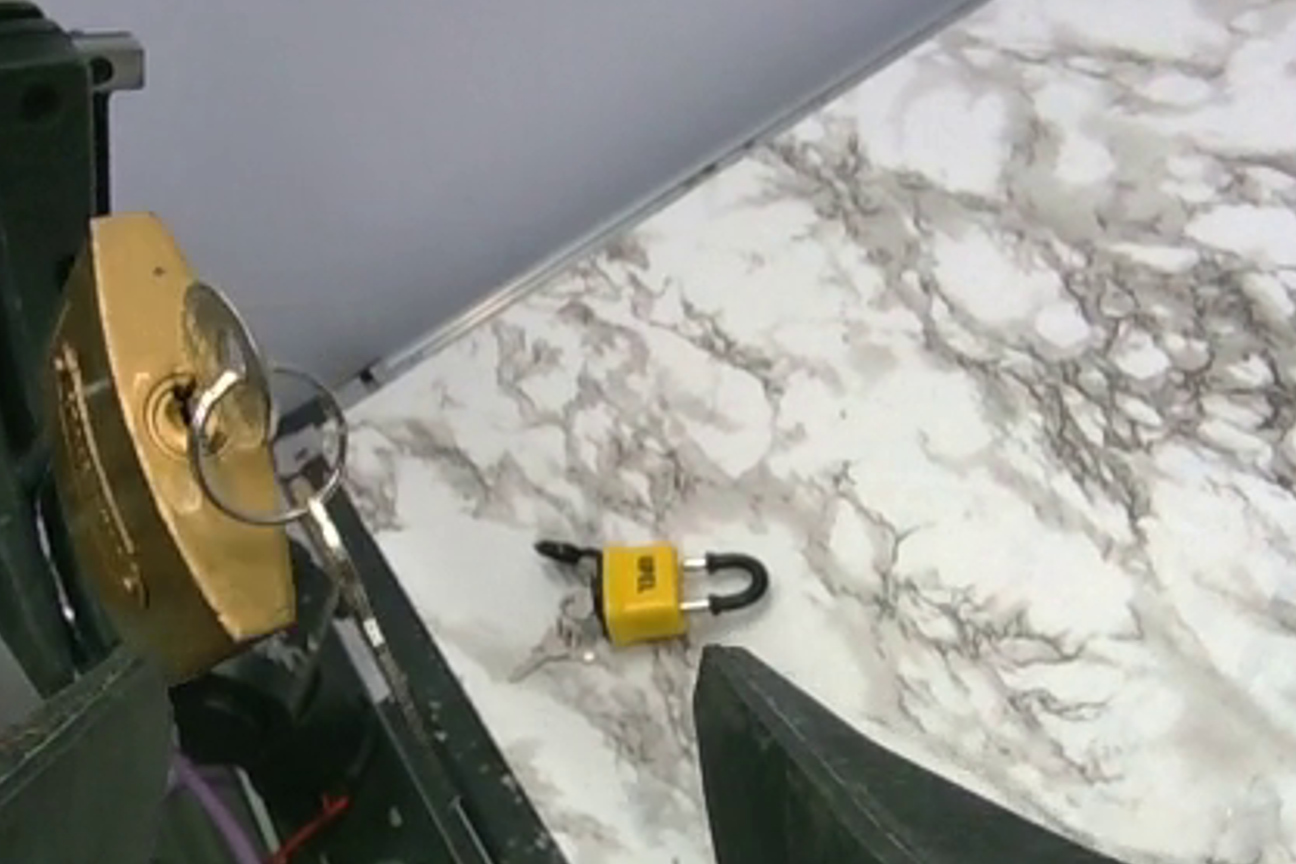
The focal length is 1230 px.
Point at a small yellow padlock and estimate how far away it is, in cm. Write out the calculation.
Pixel: (635, 579)
Edges: (650, 642), (653, 546)
Span in pixels = √((653 - 650)² + (642 - 546)²) = 96 px
Real span ≈ 4.6 cm
Depth = focal length × real span / span in pixels = 1230 × 4.6 / 96 = 58.9 cm
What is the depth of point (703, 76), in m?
0.805
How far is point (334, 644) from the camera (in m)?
0.629
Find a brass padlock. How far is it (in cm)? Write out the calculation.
Pixel: (194, 585)
Edges: (91, 245), (227, 655)
Span in pixels = √((227 - 91)² + (655 - 245)²) = 432 px
Real span ≈ 5.4 cm
Depth = focal length × real span / span in pixels = 1230 × 5.4 / 432 = 15.4 cm
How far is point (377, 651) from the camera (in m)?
0.614
